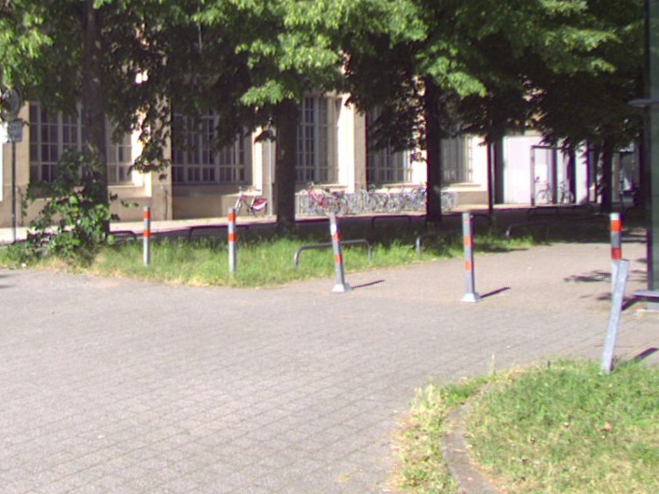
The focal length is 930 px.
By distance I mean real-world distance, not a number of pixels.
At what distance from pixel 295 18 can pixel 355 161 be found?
92.6 feet

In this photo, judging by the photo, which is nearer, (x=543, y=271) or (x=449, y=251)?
(x=543, y=271)

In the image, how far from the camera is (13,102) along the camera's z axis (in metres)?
14.1

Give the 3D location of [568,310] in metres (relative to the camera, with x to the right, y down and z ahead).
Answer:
(2.23, 0.58, 9.89)

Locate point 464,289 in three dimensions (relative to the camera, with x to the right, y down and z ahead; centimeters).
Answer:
(151, 47, 1171)

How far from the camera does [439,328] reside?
343 inches

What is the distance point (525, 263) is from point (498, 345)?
7.61m

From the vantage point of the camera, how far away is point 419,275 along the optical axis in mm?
13623

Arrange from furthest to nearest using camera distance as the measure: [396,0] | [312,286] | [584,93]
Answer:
[584,93], [396,0], [312,286]

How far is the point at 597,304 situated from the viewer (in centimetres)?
1032

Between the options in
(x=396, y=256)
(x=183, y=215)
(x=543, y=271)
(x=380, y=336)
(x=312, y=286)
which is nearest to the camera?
(x=380, y=336)

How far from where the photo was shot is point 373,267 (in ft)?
45.9

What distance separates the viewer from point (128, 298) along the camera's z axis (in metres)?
11.0

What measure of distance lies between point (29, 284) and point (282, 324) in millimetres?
4854

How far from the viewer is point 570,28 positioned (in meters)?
17.4

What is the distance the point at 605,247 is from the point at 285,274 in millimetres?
8233

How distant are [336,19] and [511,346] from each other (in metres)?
5.75

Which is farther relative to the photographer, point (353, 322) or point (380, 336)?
point (353, 322)

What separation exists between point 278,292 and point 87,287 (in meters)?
2.54

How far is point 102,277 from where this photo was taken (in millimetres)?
12578

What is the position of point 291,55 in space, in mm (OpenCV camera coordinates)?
(-498, -2453, 12390)

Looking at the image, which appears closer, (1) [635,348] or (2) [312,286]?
(1) [635,348]

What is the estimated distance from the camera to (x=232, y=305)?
10.4 meters
